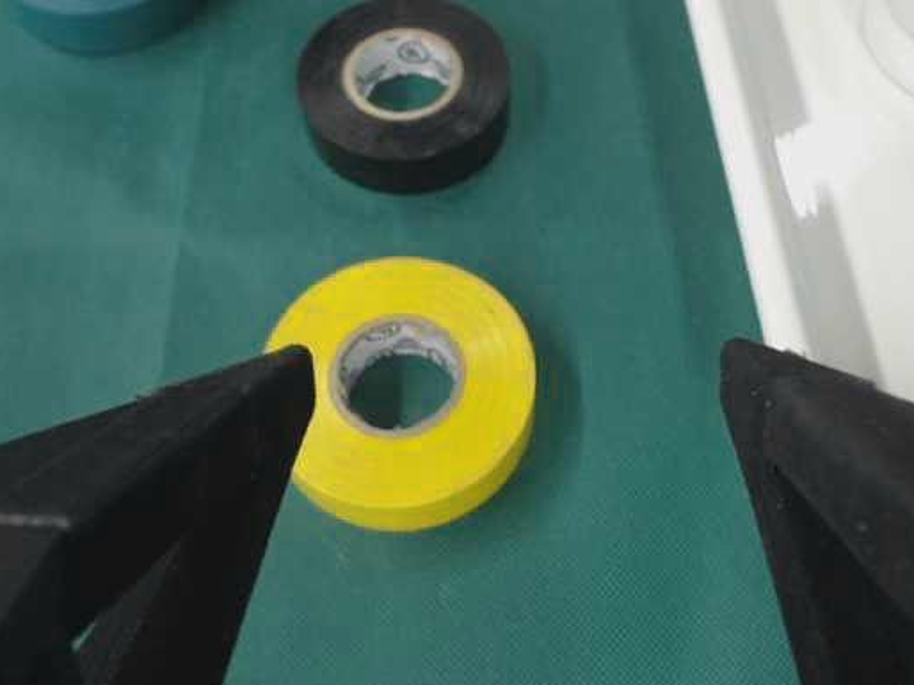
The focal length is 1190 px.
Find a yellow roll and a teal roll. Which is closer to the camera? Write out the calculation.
Yellow roll: pixel (448, 456), depth ~ 31.2 cm
Teal roll: pixel (100, 2), depth ~ 40.5 cm
Depths: 31.2 < 40.5
Answer: yellow roll
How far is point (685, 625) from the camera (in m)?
0.310
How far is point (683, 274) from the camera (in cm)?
36.0
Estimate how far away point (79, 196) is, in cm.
39.4
